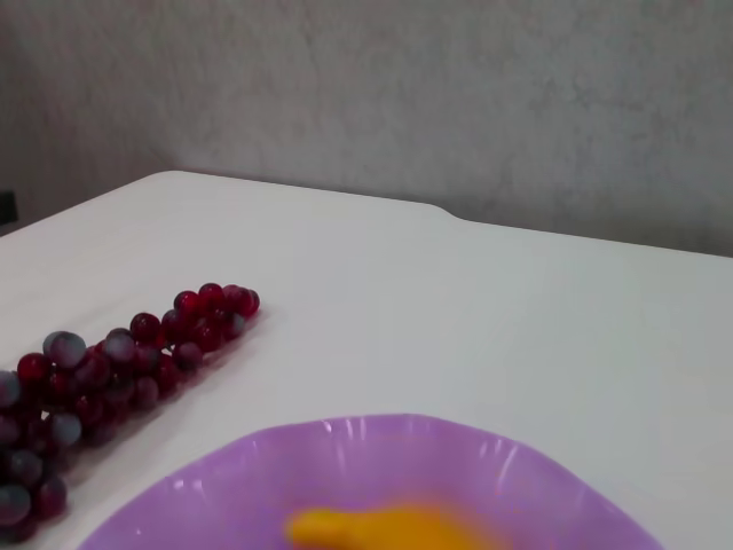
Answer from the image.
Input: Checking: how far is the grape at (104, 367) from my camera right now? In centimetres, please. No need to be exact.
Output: 40 cm.
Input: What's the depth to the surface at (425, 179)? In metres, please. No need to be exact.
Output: 0.67 m.
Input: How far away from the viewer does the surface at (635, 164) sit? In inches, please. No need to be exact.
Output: 21 in.
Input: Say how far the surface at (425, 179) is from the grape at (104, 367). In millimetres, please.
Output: 370 mm.
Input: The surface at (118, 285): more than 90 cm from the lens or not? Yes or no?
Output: No.
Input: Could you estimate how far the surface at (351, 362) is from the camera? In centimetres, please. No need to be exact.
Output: 45 cm.
